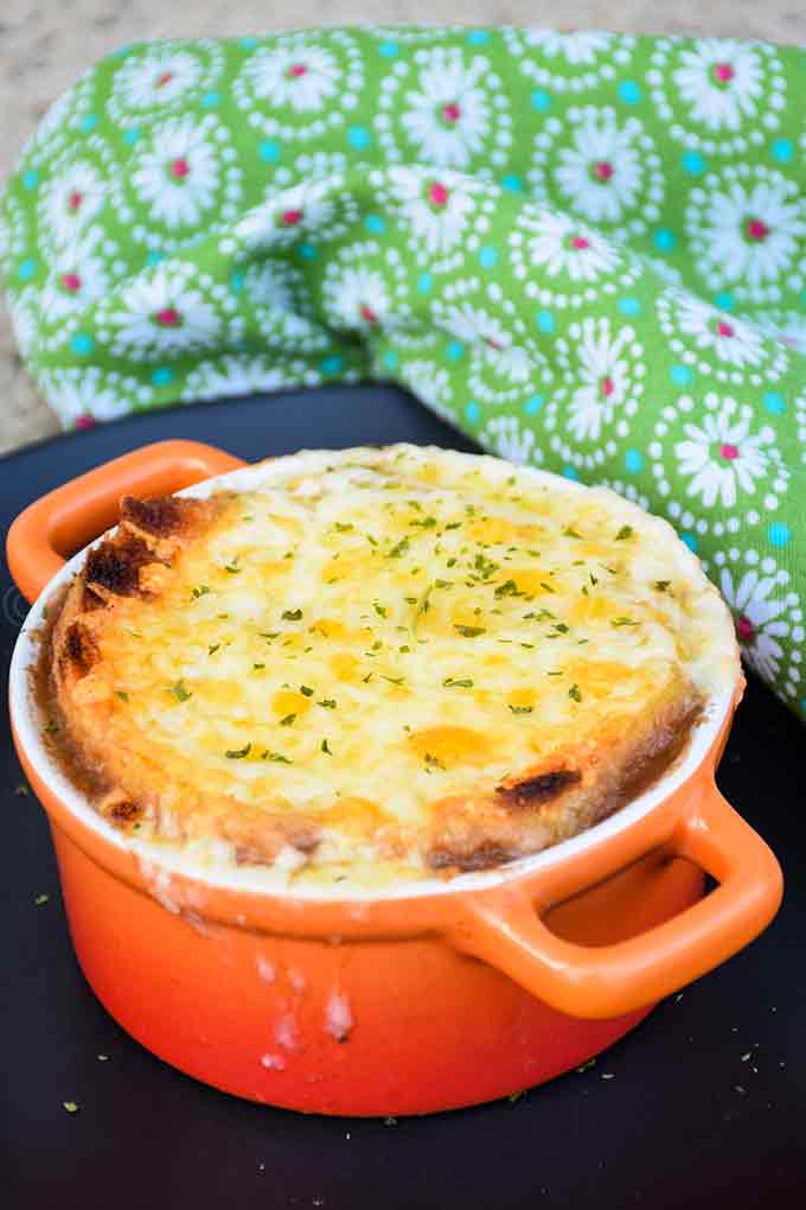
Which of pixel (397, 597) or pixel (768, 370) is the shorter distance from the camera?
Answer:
pixel (397, 597)
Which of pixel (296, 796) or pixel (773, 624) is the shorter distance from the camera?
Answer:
pixel (296, 796)
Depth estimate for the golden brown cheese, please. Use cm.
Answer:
38.6cm
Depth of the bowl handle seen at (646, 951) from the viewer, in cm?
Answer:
34.3cm
